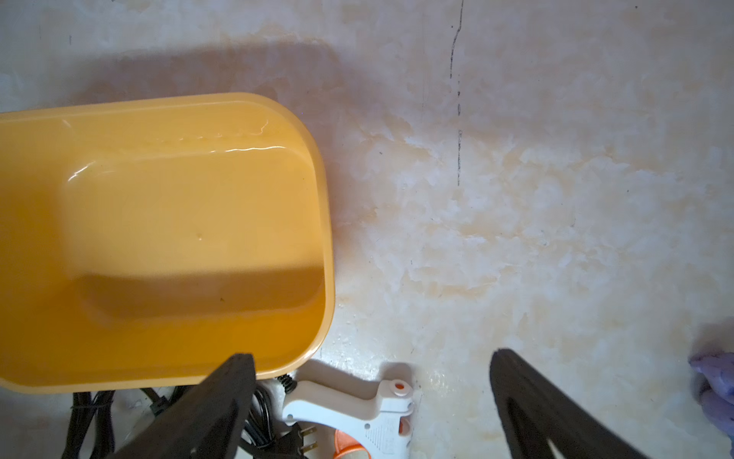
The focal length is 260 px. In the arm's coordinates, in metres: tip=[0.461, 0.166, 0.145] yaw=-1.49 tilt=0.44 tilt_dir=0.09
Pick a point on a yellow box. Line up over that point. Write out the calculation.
Yellow box: pixel (166, 255)
Spot straight below the gripper: (370, 285)
Error right in the picture ≈ -0.176 m
Error up in the picture ≈ 0.023 m
Picture right, in the arm's axes = (cos(yaw), sin(yaw)) = (cos(-1.49), sin(-1.49)) = (0.081, -0.997)
Picture up, in the arm's axes = (-sin(yaw), cos(yaw)) = (0.997, 0.081)
Move = error right · picture right + error up · picture up = -0.176 · (0.081, -0.997) + 0.023 · (0.997, 0.081) = (0.009, 0.177) m
Goal = tip + move = (0.461, 0.166) + (0.009, 0.177) = (0.470, 0.343) m
Distance to move = √(0.009² + 0.177²) = 0.177 m
Lined up before the move (within 0.02 m)? 0.177 ≥ 0.02, so no
